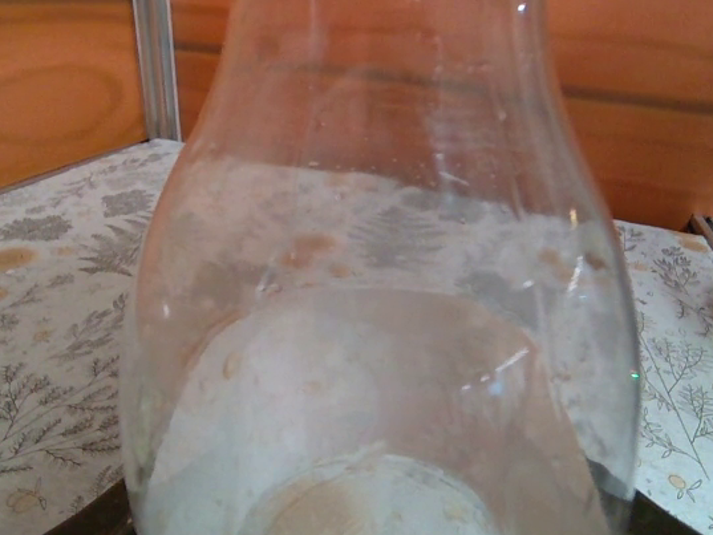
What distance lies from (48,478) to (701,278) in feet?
1.729

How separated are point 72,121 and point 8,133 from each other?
89 millimetres

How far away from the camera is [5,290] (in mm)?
377

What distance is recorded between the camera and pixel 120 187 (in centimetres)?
56.7

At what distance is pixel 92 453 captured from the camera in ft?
0.840

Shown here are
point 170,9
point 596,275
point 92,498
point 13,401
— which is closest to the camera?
point 92,498

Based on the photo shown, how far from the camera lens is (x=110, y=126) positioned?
28.26 inches

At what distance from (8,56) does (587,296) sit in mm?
635

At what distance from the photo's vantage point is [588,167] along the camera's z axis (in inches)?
23.88

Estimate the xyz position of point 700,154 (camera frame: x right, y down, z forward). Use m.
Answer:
(0.389, -0.128, 0.578)

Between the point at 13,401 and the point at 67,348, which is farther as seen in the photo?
the point at 67,348

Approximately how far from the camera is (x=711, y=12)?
51.9 centimetres

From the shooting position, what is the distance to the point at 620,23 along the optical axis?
21.47 inches

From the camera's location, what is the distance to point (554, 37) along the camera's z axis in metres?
0.569

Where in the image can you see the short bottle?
[379,345]

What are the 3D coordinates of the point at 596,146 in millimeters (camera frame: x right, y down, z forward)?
(283, -142, 604)

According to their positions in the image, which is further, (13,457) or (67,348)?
(67,348)

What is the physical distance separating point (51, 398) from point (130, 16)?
605mm
